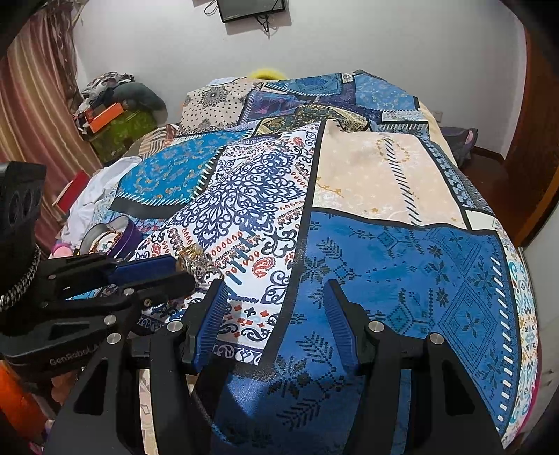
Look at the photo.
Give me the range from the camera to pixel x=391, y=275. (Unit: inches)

5.0 inches

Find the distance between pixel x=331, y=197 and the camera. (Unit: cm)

19.1 centimetres

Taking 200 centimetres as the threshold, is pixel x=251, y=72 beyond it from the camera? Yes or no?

no

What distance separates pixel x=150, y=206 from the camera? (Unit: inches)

11.9 inches

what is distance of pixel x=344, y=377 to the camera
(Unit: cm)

8.2 centimetres

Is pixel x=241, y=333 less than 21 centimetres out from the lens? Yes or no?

yes

